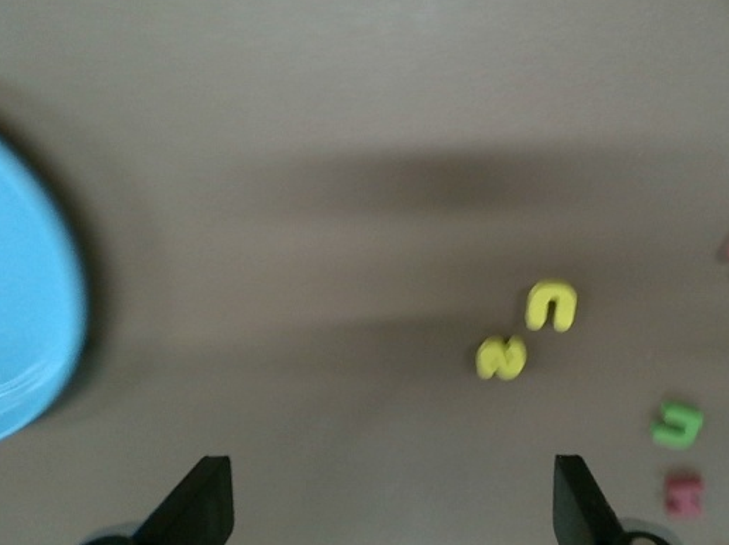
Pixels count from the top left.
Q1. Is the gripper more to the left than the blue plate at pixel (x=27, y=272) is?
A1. No

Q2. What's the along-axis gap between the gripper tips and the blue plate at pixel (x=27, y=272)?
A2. Around 0.108 m forward.

